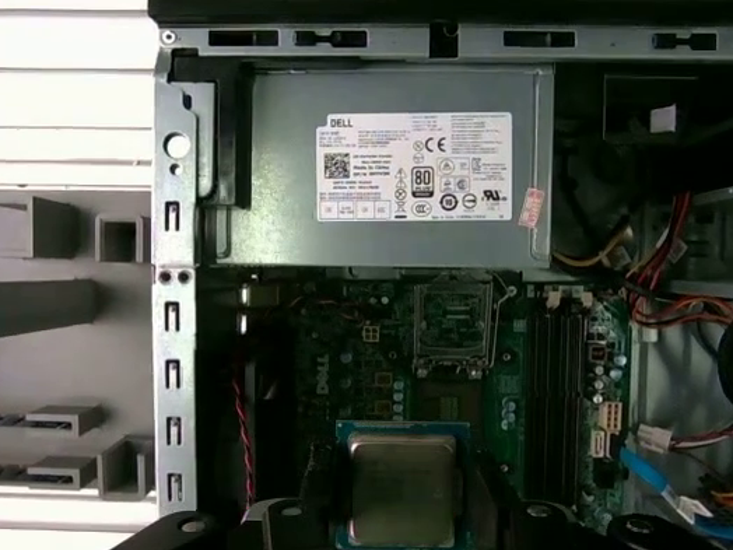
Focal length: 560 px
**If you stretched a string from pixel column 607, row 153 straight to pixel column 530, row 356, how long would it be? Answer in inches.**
5.7 in

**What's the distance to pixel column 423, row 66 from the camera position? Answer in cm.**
21.9 cm

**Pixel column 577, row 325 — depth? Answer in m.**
0.353 m

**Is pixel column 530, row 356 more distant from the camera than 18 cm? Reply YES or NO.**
YES

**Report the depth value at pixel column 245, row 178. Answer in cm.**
22.2 cm

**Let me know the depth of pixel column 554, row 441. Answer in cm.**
35.4 cm

